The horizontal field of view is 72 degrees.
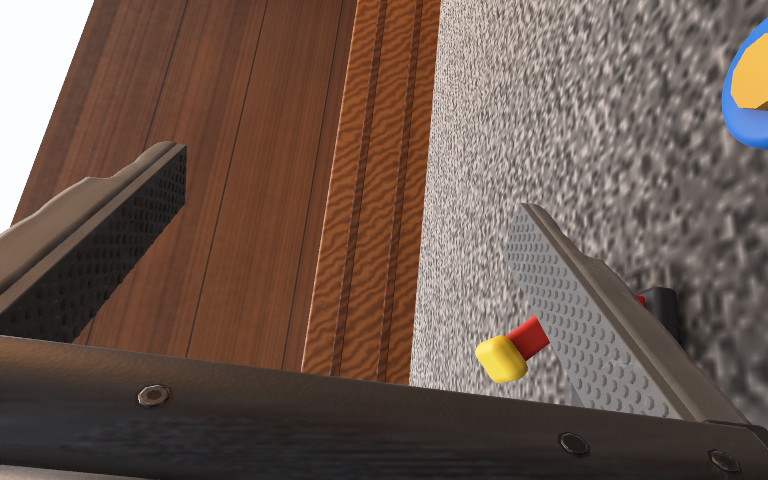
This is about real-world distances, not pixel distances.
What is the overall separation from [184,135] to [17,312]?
538.3 centimetres

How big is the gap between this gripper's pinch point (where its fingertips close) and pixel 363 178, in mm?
1589

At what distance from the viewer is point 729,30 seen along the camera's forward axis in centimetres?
30.0

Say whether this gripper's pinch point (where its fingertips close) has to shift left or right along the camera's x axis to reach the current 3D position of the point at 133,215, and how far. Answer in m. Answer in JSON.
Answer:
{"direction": "left", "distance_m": 0.059}

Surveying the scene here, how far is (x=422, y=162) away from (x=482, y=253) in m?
1.19

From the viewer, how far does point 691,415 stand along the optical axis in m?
0.11

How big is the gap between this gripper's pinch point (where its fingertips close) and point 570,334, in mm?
96

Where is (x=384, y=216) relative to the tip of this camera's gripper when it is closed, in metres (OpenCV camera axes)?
(0.013, -0.064, 1.549)

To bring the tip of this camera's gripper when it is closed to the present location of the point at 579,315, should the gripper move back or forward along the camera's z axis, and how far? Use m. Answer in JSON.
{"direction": "back", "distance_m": 0.059}

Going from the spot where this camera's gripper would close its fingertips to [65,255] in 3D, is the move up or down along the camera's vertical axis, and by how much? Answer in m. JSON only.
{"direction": "down", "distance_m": 0.018}

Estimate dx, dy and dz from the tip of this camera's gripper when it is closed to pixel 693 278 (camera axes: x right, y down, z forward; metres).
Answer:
(0.188, 0.037, 0.091)

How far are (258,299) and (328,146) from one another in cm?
167.9

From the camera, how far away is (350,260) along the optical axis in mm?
1682

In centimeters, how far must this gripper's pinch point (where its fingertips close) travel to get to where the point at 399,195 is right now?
158.5

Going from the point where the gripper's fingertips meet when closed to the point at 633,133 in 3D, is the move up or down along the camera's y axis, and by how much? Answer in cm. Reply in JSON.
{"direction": "up", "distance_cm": 6.3}

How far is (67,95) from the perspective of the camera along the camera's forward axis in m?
4.99

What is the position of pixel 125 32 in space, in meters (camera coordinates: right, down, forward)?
(-2.611, -2.096, 5.305)

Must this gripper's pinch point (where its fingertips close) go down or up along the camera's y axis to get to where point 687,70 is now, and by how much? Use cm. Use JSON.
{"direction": "up", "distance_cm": 9.2}

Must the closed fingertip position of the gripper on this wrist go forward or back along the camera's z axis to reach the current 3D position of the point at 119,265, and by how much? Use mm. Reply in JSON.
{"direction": "back", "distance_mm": 63}

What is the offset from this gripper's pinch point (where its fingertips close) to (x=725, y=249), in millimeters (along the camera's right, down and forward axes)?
(193, 20, 71)
